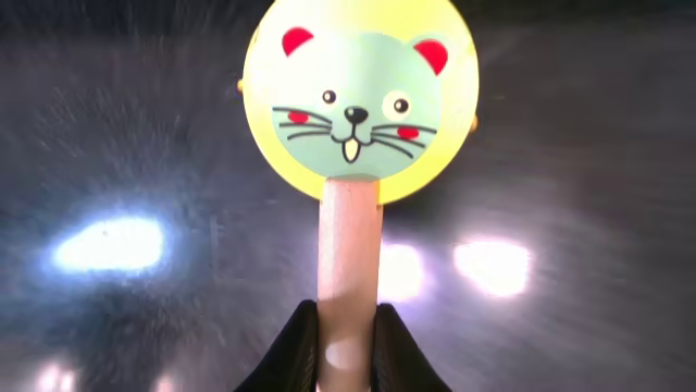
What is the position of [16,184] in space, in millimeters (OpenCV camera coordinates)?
(-175, -8, 188)

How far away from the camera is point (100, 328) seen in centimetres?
19.4

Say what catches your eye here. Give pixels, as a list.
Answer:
- rattle (359, 114)

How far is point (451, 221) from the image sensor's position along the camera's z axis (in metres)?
0.157

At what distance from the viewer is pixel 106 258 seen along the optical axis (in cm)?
18.6

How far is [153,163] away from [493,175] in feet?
0.519

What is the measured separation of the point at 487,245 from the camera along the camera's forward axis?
15.7 cm

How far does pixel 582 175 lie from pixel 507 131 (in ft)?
0.118

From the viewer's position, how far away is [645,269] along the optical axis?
0.489 ft

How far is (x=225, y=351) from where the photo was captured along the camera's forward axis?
18.5 cm

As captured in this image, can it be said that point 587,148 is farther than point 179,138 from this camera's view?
No

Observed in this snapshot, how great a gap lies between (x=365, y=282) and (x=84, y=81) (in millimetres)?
177

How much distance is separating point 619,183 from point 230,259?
0.176m

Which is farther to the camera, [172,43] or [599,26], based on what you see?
[172,43]

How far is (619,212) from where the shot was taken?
147 mm

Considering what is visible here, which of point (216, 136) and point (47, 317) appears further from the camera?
point (47, 317)

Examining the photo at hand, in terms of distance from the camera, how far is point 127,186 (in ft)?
0.583

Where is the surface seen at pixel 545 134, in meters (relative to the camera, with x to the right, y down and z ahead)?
(0.082, -0.027, 0.146)
